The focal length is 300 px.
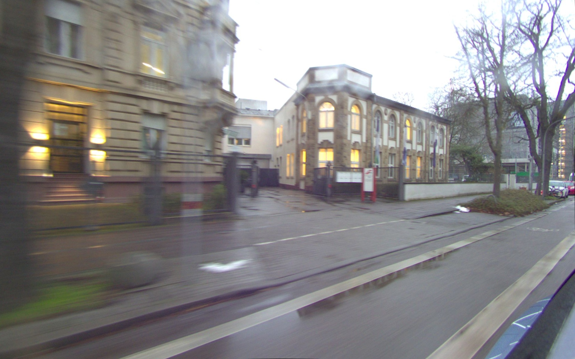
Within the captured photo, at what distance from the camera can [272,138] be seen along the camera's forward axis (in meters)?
38.9

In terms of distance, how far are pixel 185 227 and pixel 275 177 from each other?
2748 cm

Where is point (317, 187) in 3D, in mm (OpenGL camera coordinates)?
(2319, -731, -20386)

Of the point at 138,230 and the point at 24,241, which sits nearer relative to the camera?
the point at 24,241

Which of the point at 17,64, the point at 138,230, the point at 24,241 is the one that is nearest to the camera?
the point at 17,64

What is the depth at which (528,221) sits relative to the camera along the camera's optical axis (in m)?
11.1

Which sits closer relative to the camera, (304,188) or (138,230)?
(138,230)

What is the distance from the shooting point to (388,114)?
2668 cm

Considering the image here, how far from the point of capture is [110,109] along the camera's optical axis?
12.4 meters

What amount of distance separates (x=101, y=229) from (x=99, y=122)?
6.91m

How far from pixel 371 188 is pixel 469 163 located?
31.0 m

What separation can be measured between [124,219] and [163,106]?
24.8 ft

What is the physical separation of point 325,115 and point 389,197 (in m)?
8.59

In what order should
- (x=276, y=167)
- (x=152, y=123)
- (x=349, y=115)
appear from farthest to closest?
(x=276, y=167)
(x=349, y=115)
(x=152, y=123)

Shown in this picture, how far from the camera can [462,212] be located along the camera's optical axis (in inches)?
522

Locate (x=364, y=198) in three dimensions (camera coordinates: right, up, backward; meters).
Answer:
(4.36, -1.16, -16.14)

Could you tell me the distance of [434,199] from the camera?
17753 mm

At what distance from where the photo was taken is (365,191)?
63.7 ft

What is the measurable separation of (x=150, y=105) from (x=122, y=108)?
1.21 m

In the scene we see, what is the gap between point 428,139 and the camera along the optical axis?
104 ft

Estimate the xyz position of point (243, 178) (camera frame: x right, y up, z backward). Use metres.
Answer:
(-2.87, -0.13, -21.27)

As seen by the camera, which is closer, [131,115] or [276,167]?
[131,115]

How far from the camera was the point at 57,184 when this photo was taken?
12.1 meters
